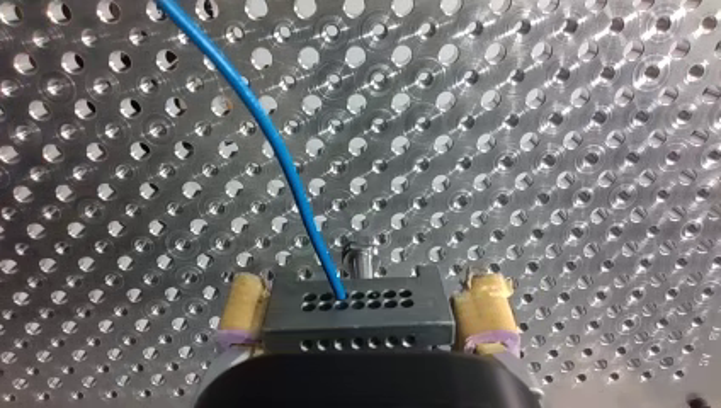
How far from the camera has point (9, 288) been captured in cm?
26.8

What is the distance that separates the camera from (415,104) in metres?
0.229

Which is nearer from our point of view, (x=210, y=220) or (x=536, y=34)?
(x=536, y=34)

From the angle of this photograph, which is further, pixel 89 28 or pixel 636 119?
pixel 636 119

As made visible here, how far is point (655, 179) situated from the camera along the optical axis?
24.9 cm

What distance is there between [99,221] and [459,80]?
0.605 ft

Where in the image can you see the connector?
(357, 310)

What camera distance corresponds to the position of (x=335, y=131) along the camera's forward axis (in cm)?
23.4

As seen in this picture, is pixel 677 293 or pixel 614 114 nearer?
pixel 614 114

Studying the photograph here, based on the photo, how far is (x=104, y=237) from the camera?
256mm

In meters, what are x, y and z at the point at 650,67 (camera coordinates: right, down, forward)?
(0.126, -0.066, 0.224)

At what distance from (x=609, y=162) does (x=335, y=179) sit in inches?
5.13

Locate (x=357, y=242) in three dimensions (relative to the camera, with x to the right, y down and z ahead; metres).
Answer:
(-0.002, 0.012, 0.261)

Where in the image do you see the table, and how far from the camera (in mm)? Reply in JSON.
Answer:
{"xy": [551, 128], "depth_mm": 236}

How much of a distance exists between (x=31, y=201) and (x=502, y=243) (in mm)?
232

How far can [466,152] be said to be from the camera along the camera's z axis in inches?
9.45

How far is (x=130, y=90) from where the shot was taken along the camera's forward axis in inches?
8.80

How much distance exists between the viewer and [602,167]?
245 mm

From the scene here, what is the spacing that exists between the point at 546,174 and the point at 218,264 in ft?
0.557
